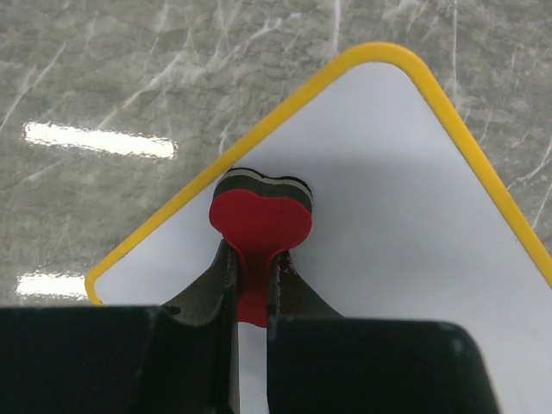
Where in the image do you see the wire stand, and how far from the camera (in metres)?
Not found.
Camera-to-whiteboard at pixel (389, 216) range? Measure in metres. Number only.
0.141
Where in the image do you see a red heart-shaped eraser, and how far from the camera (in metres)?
(261, 221), 0.120 m
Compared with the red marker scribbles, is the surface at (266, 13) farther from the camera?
No red marker scribbles in this image.
